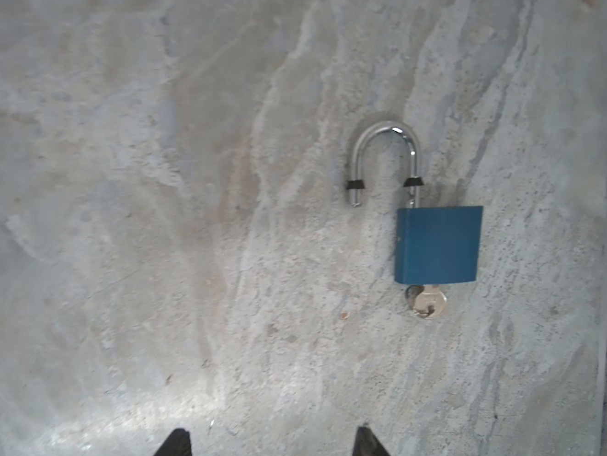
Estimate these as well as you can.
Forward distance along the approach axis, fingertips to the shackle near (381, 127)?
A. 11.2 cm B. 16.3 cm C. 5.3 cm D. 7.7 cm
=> A. 11.2 cm
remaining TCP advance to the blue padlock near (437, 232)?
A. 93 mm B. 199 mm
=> A. 93 mm
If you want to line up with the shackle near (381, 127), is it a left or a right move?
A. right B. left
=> A. right
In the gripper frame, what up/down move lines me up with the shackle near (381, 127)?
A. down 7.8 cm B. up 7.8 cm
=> B. up 7.8 cm
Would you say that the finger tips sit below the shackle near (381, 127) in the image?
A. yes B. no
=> A. yes
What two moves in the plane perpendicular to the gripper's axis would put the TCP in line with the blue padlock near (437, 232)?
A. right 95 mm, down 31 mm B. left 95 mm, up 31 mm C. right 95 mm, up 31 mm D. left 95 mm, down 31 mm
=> C. right 95 mm, up 31 mm
